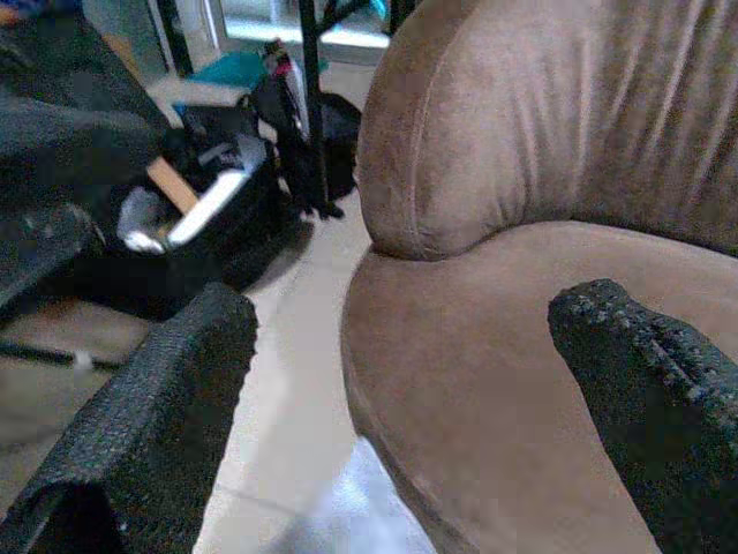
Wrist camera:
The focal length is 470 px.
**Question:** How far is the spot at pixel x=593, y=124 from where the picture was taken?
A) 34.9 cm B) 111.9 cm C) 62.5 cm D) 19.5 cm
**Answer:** C)

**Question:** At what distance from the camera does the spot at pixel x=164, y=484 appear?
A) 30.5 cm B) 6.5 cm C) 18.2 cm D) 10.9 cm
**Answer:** B)

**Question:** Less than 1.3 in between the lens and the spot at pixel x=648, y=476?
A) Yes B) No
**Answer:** B)

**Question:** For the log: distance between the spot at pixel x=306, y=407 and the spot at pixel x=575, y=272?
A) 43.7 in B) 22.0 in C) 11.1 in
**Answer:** B)

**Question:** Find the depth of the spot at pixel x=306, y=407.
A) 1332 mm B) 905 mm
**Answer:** B)

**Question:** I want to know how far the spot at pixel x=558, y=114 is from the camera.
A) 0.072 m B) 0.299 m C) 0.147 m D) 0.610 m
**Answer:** D)

